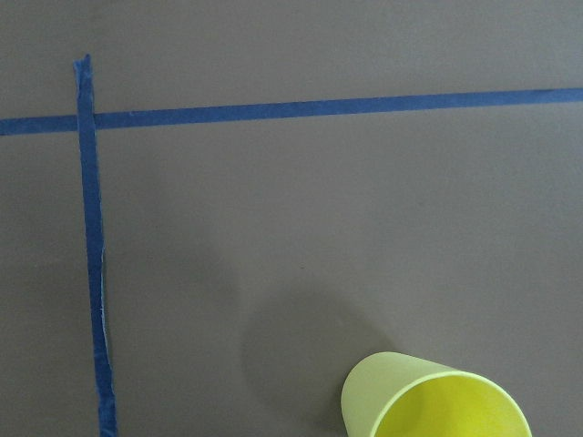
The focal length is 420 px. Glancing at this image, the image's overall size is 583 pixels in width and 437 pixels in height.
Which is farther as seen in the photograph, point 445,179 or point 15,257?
point 445,179

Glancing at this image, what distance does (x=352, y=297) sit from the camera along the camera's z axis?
0.851 feet

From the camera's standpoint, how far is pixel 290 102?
0.263 metres

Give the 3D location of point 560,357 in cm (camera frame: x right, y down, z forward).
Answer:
(17.3, 8.8, 27.2)

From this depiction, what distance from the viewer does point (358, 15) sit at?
27.3cm

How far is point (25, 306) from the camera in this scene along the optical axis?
0.779ft

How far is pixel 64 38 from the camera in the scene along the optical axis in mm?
251

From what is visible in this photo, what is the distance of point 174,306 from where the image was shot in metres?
0.247

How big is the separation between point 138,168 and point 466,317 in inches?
8.72

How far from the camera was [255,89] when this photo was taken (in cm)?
26.1

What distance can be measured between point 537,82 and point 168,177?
0.249 meters

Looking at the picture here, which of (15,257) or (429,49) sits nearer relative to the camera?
(15,257)

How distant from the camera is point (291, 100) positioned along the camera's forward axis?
264 mm

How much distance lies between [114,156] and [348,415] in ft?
0.639

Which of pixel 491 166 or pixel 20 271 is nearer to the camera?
pixel 20 271

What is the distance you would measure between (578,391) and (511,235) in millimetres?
109

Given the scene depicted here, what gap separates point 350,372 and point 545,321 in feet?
0.435

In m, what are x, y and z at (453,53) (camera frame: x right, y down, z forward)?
(0.106, -0.110, 0.278)

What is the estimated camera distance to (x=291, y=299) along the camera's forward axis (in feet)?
0.836

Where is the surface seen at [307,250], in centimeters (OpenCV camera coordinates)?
(0.9, 1.8, 25.8)

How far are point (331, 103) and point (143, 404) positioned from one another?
0.211 m
